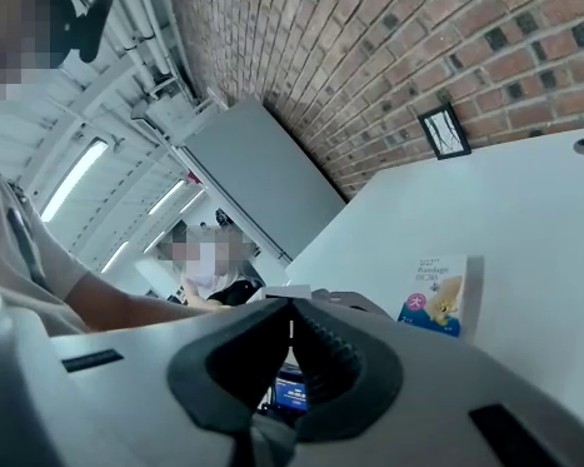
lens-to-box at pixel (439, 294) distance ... 9.1 in
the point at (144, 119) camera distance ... 64.7 in
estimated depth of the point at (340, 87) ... 22.2 in
